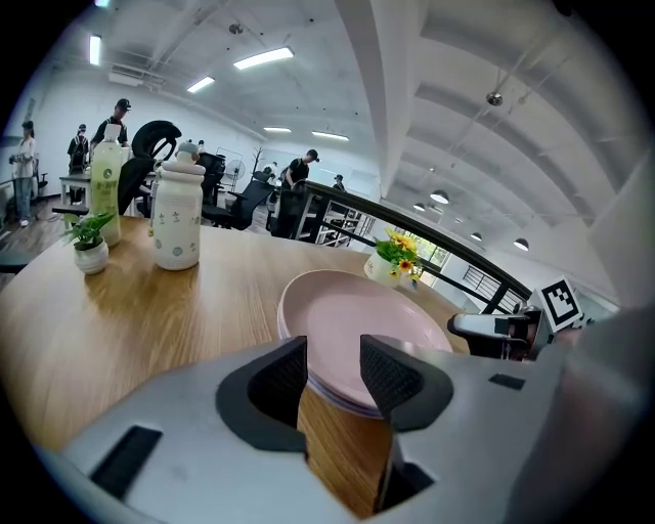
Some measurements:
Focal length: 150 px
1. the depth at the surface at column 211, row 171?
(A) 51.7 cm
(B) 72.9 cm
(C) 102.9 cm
C
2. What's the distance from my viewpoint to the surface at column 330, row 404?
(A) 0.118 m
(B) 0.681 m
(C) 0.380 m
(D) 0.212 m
A
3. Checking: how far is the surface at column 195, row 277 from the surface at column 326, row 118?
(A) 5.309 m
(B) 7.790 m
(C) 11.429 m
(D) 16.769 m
A
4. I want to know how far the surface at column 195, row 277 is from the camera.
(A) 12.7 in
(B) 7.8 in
B
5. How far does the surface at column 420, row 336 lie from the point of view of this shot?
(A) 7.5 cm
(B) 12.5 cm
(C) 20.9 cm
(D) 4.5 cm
C
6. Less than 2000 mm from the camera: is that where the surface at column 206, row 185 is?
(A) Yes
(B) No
A
